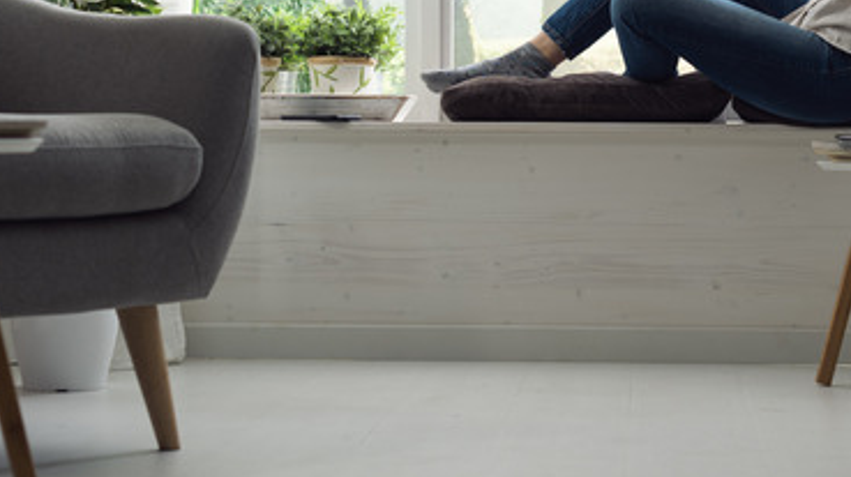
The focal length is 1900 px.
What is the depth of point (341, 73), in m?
3.891
